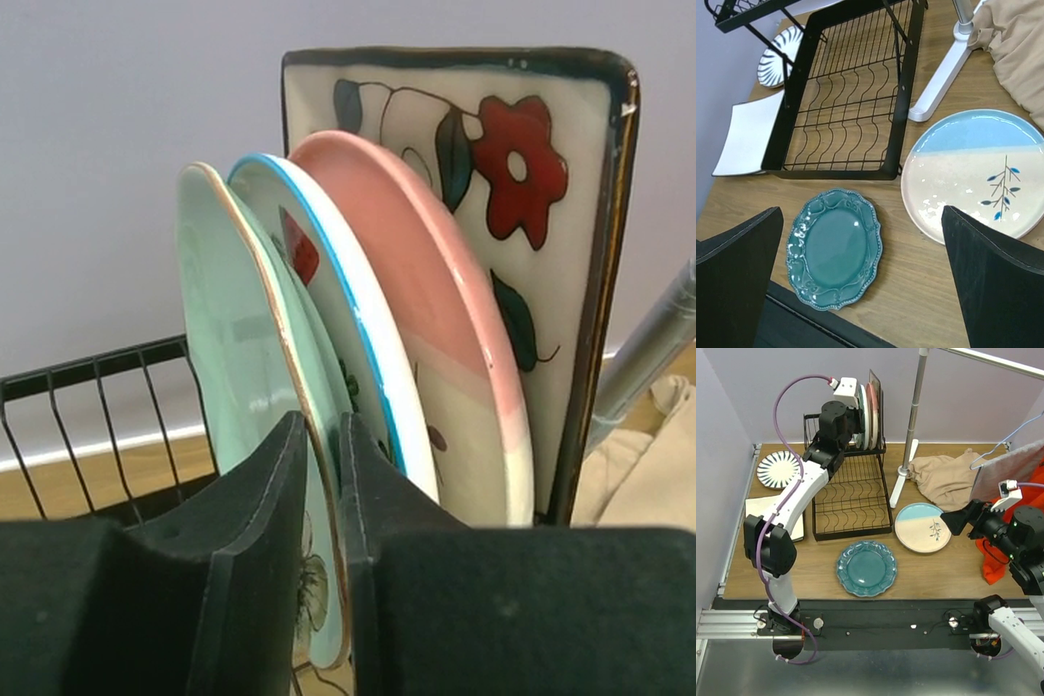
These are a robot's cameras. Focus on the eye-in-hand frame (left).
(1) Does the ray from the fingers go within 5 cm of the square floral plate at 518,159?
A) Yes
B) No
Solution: B
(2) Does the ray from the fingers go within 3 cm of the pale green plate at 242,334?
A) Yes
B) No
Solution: B
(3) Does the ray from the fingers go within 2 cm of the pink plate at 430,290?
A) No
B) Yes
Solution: A
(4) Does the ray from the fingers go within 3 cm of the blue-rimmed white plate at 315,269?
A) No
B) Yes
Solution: B
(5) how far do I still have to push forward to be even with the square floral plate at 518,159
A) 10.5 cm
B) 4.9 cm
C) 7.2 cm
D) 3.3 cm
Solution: B
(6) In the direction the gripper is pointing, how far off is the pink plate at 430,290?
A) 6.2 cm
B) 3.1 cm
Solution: B
